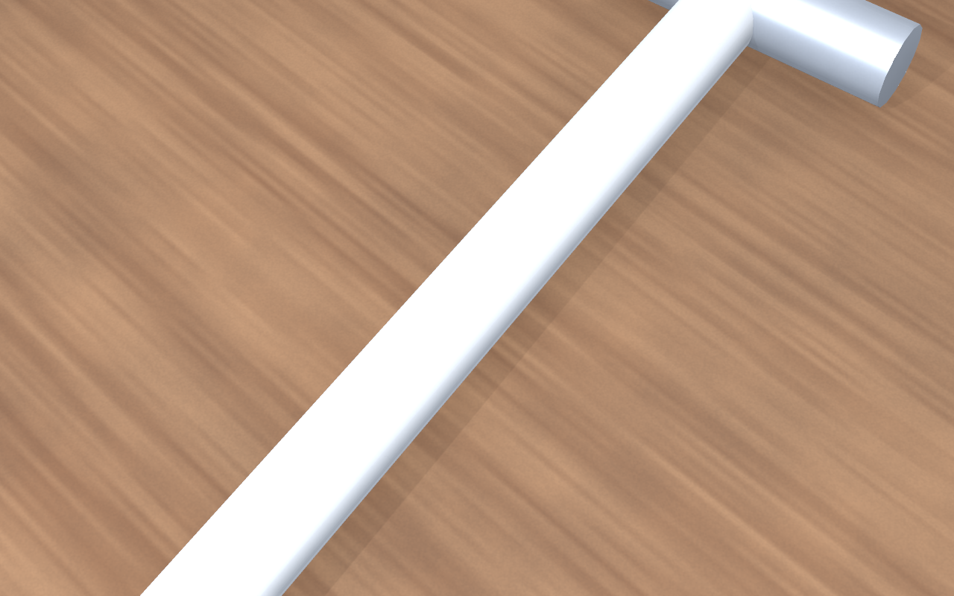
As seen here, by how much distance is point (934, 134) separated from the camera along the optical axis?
450mm

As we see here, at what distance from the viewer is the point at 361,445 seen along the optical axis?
0.364m

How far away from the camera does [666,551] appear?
0.372 metres

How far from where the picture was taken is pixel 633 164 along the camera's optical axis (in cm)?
42.3

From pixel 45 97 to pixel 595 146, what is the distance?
0.174 metres

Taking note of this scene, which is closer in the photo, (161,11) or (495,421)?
(495,421)

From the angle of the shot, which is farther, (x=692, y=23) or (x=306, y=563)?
(x=692, y=23)

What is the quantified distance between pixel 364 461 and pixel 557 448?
0.178ft

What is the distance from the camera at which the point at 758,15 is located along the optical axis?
45.3cm

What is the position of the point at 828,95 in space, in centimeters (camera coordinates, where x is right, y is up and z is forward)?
(10.8, 6.2, 46.0)

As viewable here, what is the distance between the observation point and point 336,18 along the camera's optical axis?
483 mm

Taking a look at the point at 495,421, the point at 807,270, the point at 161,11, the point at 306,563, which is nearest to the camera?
the point at 306,563

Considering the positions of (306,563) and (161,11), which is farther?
(161,11)

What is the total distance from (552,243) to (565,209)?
1.0 cm

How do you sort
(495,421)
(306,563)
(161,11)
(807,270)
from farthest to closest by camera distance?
1. (161,11)
2. (807,270)
3. (495,421)
4. (306,563)

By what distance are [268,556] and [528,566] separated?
6.5 centimetres

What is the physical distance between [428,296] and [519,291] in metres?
0.025

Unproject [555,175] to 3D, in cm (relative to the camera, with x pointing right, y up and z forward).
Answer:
(2.1, 3.3, 41.0)

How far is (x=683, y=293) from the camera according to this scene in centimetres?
41.7

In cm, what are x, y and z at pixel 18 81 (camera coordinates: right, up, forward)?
(-14.3, 6.7, 46.8)

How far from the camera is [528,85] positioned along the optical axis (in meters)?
0.465

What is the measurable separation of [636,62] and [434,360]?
117 mm

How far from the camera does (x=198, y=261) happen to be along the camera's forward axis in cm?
42.6
